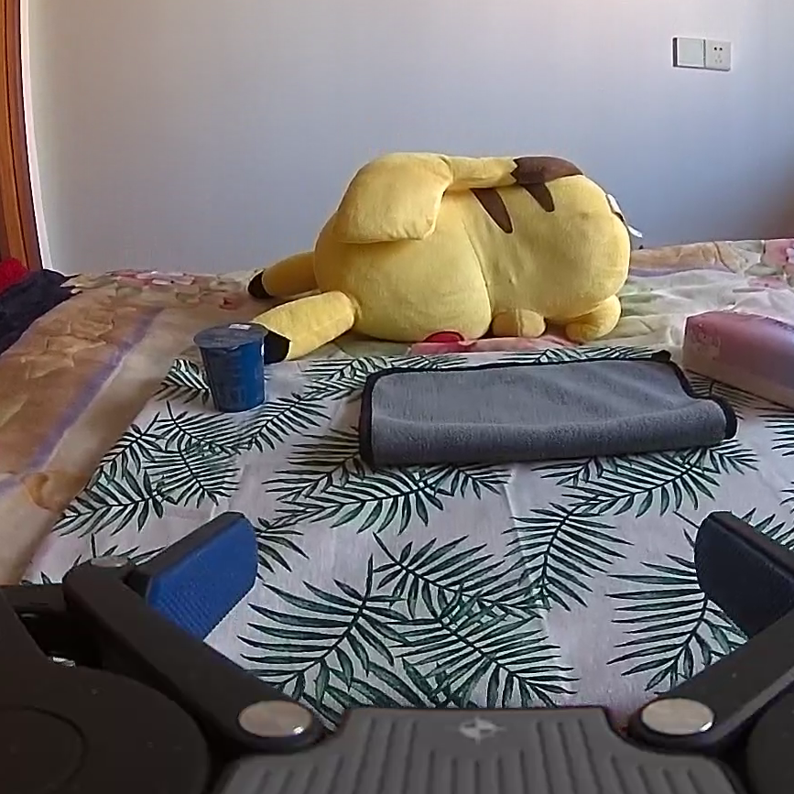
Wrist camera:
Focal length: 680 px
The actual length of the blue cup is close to 8.0cm.
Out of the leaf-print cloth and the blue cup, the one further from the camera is the blue cup.
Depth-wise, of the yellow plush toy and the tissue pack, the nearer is the tissue pack.
